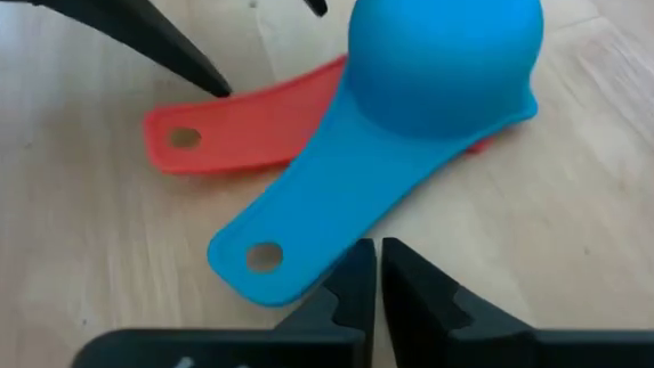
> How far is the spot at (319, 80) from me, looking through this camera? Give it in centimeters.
13.3
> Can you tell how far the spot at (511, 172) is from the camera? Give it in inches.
4.5
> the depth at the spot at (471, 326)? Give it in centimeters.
5.7
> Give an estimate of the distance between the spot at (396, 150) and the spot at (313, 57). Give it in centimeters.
5.9
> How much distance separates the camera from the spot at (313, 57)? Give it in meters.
0.144
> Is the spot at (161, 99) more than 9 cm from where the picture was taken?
Yes
